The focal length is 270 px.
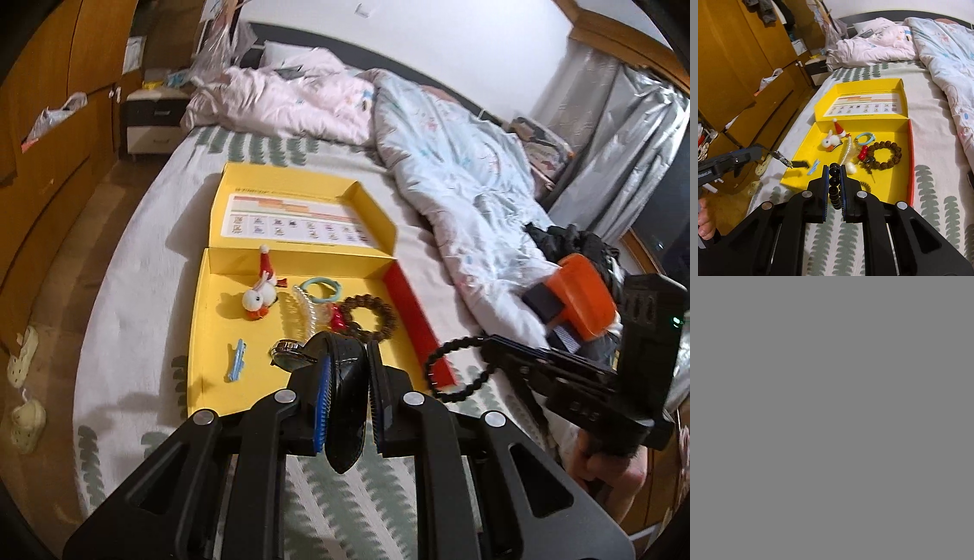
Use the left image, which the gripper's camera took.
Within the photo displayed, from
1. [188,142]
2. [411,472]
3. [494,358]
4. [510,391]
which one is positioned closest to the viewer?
[494,358]

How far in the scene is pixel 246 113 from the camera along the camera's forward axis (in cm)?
69.8

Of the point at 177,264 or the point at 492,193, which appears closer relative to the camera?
the point at 177,264

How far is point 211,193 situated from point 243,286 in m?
0.247

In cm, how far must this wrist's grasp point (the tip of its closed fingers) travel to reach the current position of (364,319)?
29.4

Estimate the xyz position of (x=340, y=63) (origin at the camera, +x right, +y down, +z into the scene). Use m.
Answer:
(-0.032, -1.109, 1.027)

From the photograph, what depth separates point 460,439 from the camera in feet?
0.210

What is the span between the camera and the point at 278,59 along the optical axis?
88.7 centimetres

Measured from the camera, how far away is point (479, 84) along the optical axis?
140.1 centimetres

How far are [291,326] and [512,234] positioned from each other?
0.897 m

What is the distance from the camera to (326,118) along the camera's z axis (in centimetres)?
83.0

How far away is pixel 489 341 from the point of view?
169 mm

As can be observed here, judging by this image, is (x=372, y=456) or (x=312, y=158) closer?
(x=372, y=456)

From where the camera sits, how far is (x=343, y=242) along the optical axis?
47.3 centimetres

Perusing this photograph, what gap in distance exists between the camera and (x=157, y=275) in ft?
1.117

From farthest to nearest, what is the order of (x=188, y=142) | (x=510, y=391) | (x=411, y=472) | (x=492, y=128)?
(x=492, y=128)
(x=188, y=142)
(x=510, y=391)
(x=411, y=472)

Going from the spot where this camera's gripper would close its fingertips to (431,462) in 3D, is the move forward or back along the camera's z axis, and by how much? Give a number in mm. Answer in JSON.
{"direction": "back", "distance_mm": 79}

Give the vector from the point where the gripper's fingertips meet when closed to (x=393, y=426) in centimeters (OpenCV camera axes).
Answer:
(1.4, 0.8, -6.1)

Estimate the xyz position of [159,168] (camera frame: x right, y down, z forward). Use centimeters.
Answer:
(-105.8, -63.3, 113.8)

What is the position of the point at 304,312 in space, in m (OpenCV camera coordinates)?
(-0.059, 0.044, 0.373)

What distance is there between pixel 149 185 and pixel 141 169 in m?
0.210

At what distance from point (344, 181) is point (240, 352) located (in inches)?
19.09

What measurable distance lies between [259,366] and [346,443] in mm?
254

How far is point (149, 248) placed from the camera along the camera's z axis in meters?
0.369

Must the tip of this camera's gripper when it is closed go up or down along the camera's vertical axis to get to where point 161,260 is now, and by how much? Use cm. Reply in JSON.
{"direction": "up", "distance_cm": 6.9}

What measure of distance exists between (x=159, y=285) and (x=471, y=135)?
4.917 ft

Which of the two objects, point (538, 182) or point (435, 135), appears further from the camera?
point (538, 182)
